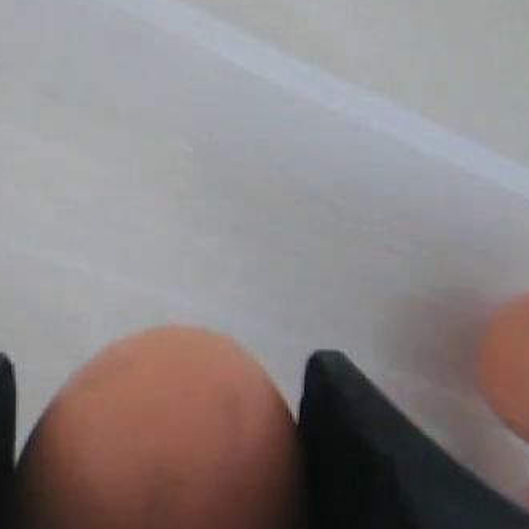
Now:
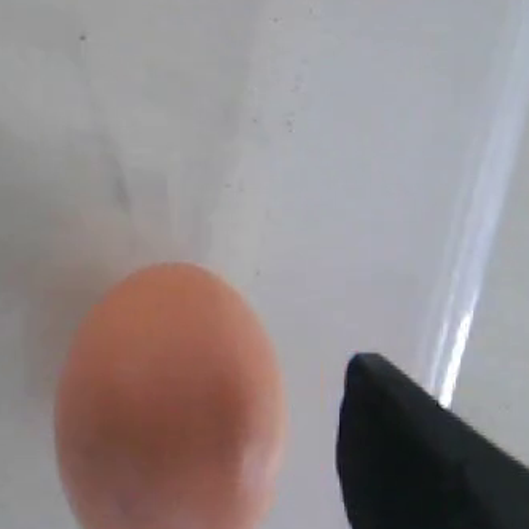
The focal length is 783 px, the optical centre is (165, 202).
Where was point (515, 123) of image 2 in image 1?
out of view
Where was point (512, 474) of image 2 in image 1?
on the gripper
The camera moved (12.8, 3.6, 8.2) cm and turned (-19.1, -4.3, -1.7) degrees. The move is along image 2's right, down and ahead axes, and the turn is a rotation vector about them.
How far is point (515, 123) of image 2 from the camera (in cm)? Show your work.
In image 1: out of view, so can't triangulate
Depth by eye ≈ 19.0 cm
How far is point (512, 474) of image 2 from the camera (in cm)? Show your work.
In image 1: it moves with the camera, so can't triangulate
Depth by eye ≈ 8.5 cm
